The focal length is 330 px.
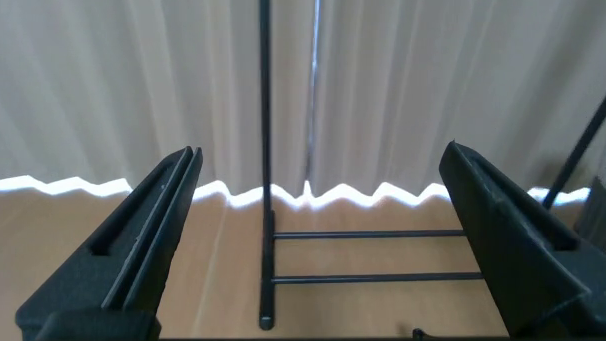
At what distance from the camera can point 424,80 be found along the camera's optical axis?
0.937 meters

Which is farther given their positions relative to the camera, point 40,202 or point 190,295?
point 40,202

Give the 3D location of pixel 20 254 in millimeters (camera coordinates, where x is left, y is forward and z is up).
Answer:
(826, 929, -246)

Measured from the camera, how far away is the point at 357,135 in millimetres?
1041

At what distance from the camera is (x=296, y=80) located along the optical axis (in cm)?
92.0

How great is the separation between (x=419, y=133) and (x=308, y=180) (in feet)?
1.283

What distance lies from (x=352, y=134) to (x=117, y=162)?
798 mm

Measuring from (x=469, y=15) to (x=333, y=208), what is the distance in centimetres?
68.5

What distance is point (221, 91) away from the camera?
939mm

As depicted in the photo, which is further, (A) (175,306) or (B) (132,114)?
(B) (132,114)

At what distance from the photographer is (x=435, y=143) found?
1.036m

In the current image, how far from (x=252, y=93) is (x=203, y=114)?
0.585ft

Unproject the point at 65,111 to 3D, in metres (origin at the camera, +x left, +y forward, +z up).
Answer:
(0.736, 0.986, 0.183)

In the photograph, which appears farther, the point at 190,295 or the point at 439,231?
the point at 439,231

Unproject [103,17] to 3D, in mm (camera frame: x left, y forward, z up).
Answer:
(523, 835, 401)

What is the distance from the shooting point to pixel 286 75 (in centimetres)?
93.1

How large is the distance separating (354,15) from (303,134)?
0.358 m

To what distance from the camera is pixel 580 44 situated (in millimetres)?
875

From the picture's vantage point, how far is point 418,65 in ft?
3.028

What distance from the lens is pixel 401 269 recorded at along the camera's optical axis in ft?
3.091

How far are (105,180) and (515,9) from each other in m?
1.361
